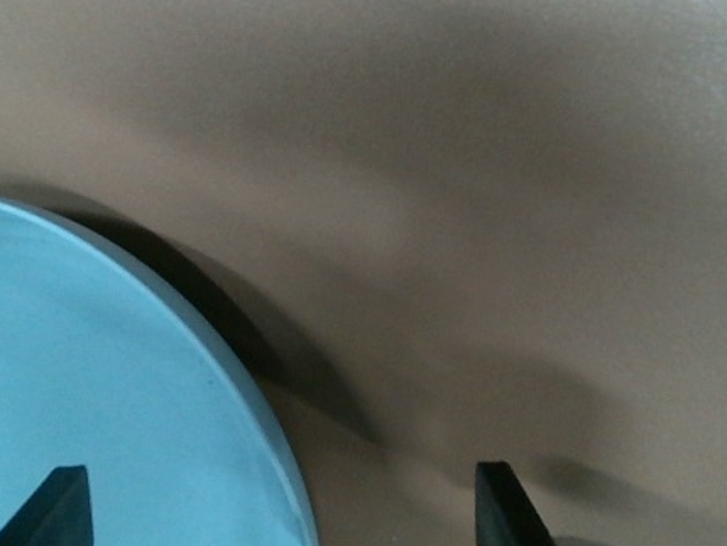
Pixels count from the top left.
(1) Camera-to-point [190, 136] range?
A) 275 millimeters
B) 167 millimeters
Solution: B)
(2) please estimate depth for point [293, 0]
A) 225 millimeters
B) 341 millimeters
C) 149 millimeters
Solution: C)
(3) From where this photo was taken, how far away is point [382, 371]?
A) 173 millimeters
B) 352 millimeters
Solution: A)
